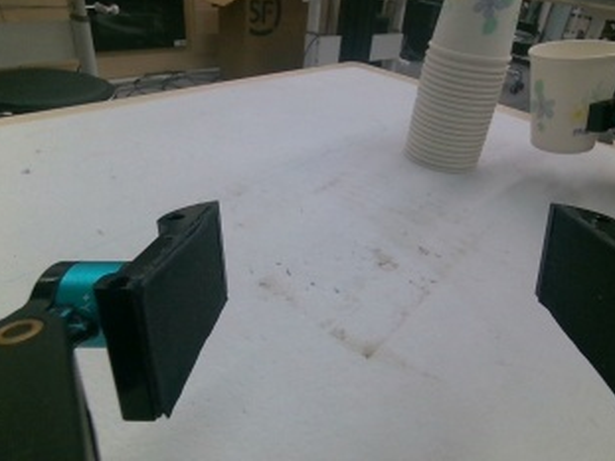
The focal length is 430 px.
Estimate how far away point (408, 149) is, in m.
0.411
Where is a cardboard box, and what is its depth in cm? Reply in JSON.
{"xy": [263, 10], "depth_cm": 244.1}
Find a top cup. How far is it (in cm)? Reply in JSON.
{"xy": [479, 12], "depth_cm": 33.1}
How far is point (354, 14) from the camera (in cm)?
143.8
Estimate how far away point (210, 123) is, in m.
0.421
